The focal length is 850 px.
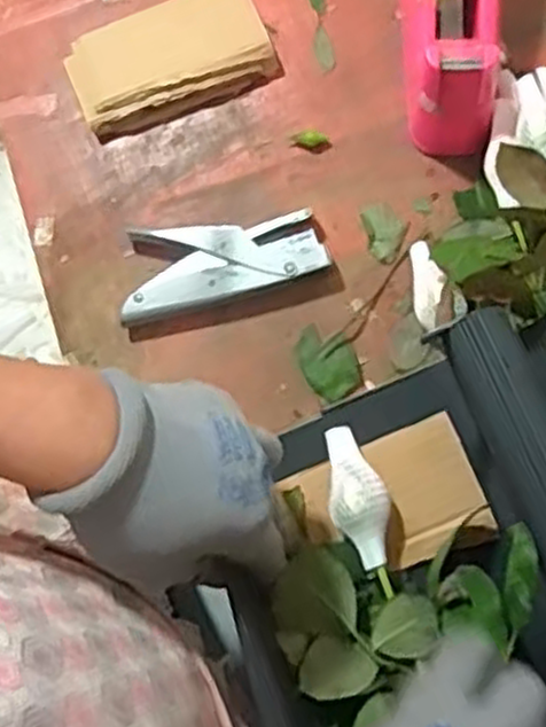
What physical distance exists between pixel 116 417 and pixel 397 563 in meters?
0.225

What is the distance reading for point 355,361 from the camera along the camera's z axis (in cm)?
60.9

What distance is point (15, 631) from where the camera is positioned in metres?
0.307

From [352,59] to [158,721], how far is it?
0.490 m

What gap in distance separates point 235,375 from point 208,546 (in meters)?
0.226

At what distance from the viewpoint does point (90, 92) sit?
25.38 inches

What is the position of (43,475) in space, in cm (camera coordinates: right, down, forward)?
(-9.4, 4.3, 36.9)

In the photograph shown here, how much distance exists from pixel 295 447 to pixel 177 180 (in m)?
0.235

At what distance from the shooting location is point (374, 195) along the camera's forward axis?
626 mm

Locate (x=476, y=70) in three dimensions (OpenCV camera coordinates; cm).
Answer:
(13.4, -19.3, 53.0)

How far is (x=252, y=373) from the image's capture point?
615 mm

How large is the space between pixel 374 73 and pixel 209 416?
1.166 feet

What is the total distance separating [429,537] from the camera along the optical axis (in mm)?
522

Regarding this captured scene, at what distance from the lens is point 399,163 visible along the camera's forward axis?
24.57 inches

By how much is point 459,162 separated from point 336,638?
0.342 m

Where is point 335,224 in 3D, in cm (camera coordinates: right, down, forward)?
(4.7, -10.6, 62.7)

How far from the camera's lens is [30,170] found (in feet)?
2.169

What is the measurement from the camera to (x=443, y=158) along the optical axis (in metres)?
0.620
